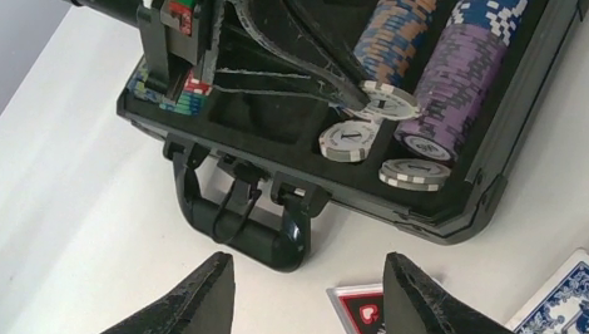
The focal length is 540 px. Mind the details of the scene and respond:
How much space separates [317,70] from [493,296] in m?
0.159

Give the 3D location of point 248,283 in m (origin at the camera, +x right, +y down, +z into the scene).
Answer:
(-0.033, 0.083, 0.385)

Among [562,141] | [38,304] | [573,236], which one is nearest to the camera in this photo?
[573,236]

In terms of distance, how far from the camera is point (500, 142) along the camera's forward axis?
0.284 m

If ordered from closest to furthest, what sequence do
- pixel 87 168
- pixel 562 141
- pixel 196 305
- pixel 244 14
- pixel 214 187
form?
pixel 196 305, pixel 244 14, pixel 562 141, pixel 214 187, pixel 87 168

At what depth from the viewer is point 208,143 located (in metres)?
0.391

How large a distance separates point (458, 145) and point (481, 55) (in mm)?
50

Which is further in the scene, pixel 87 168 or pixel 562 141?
pixel 87 168

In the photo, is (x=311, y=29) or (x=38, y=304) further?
(x=38, y=304)

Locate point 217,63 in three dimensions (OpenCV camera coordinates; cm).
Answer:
(-3.3, -4.4, 23.9)

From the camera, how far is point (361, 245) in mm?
350

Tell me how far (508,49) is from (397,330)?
0.734 ft

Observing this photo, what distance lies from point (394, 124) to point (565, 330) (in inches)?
5.54

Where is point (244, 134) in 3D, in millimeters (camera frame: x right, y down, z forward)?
(-34, -21, 376)

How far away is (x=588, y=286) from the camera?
252mm

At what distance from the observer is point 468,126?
11.27 inches

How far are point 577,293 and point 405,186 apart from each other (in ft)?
0.323

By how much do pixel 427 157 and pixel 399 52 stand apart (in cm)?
6.5

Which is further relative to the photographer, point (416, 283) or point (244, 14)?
point (244, 14)

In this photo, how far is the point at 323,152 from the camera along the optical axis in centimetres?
33.1

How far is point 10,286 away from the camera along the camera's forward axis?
54.6cm

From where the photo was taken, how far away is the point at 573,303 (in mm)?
253

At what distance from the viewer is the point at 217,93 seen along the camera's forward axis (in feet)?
1.363
